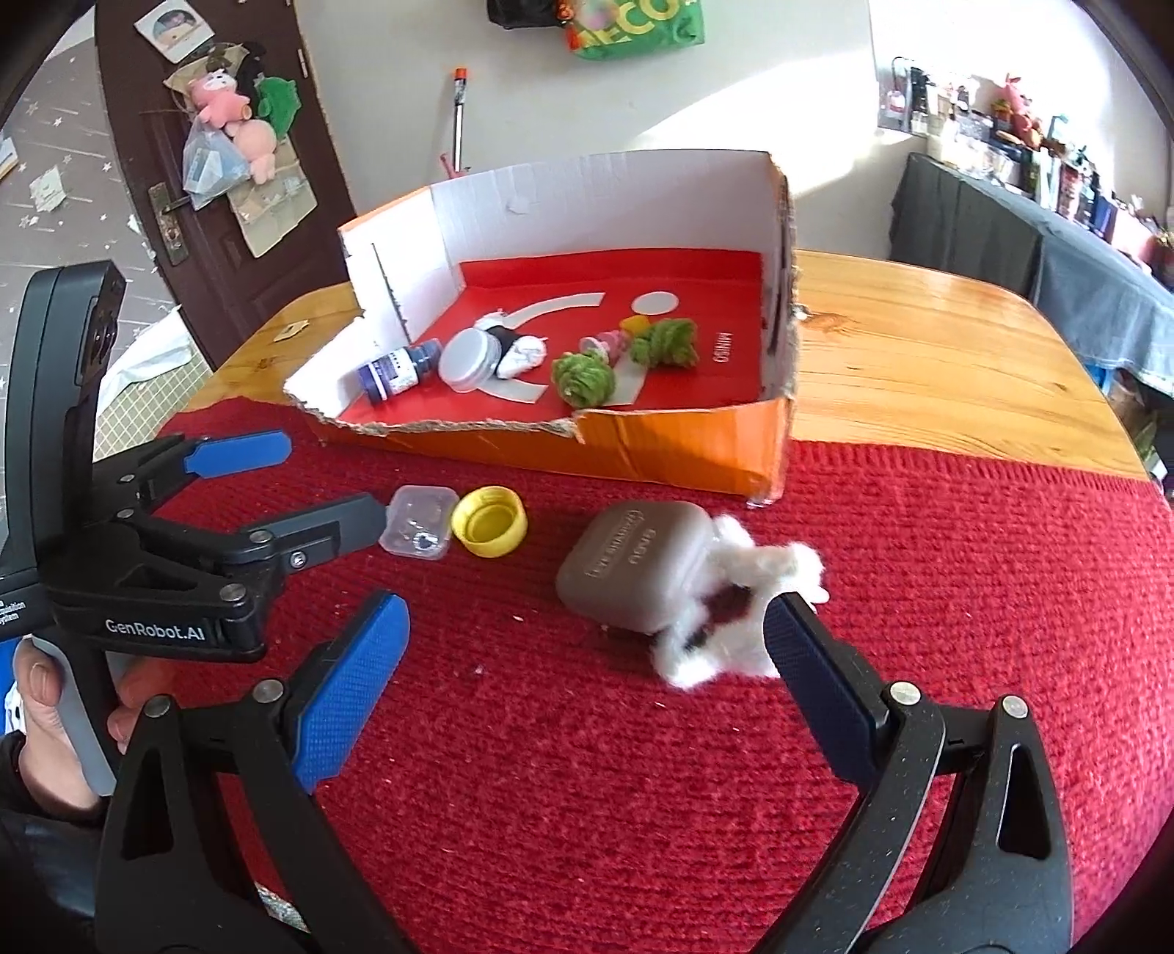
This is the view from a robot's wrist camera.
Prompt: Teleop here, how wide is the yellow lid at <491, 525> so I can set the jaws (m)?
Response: approximately 0.032 metres

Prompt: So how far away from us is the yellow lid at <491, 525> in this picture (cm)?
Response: approximately 19.4 centimetres

